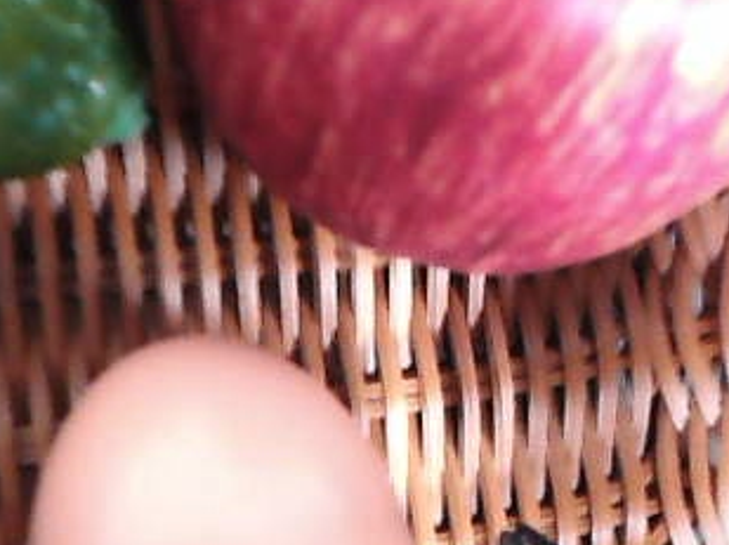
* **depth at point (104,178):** 14 cm
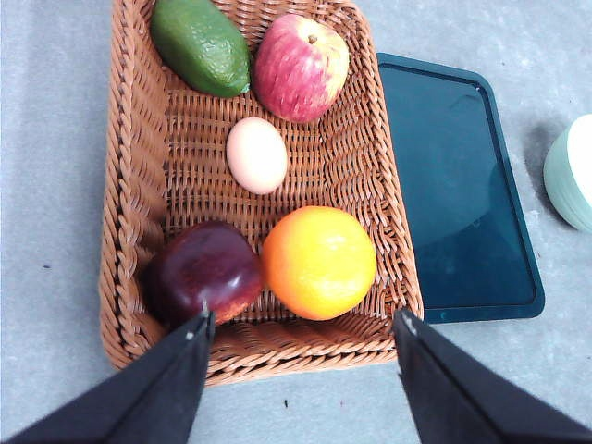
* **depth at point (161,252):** 25 cm
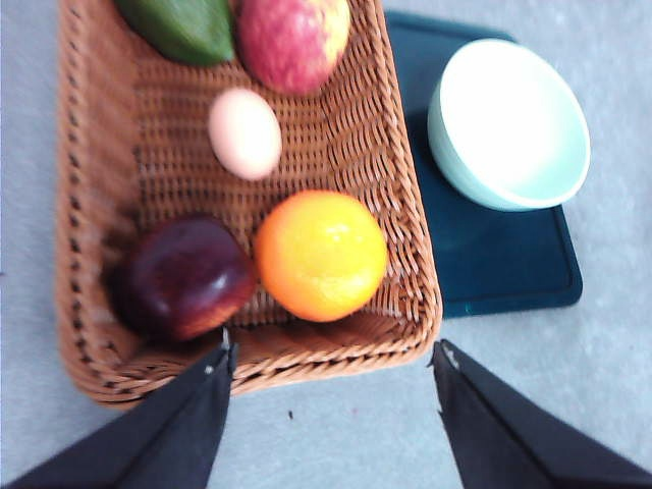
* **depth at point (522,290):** 38 cm
